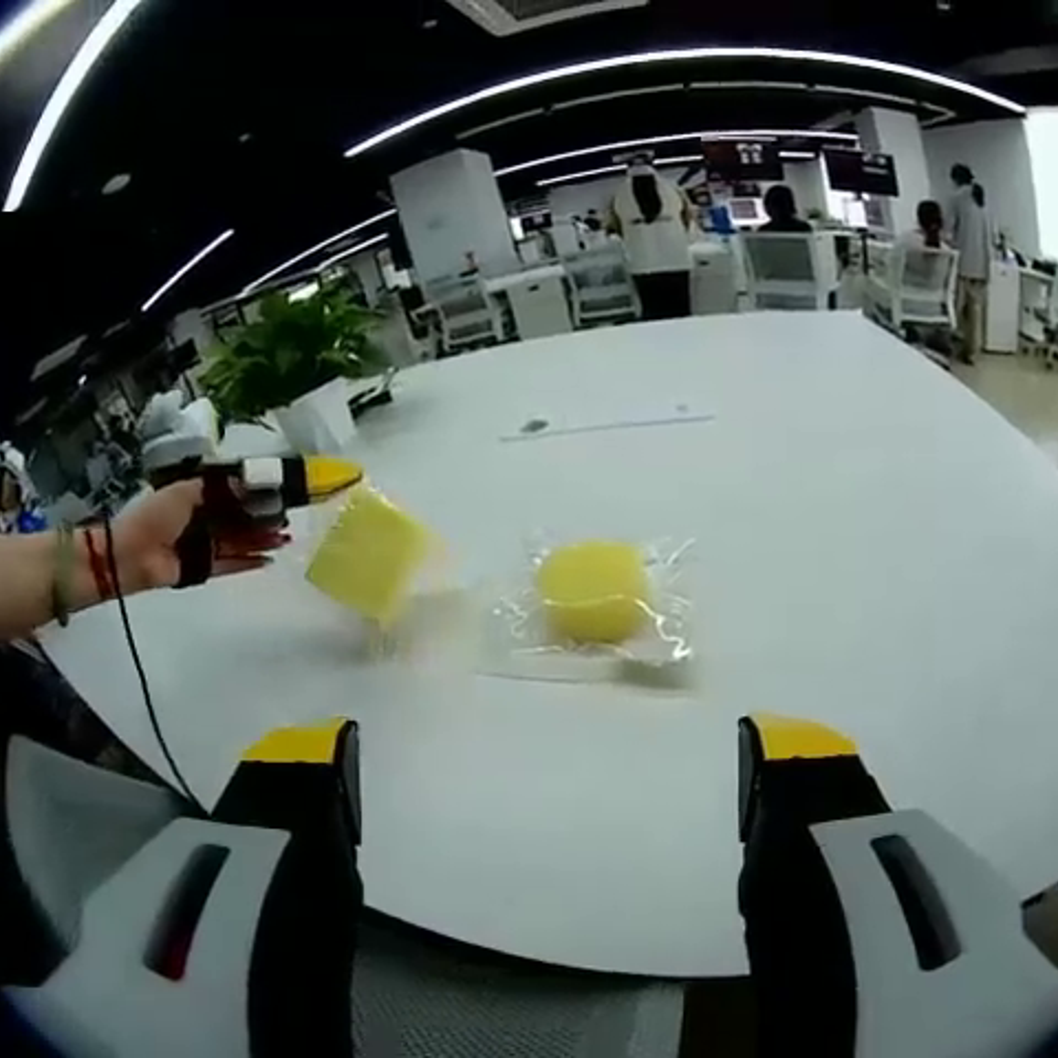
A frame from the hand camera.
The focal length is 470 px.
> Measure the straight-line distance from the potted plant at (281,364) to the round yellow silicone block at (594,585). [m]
0.659 m
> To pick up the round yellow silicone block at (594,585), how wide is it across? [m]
0.077 m
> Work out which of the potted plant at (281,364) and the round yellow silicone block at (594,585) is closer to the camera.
the round yellow silicone block
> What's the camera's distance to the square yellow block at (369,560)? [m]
0.347 m
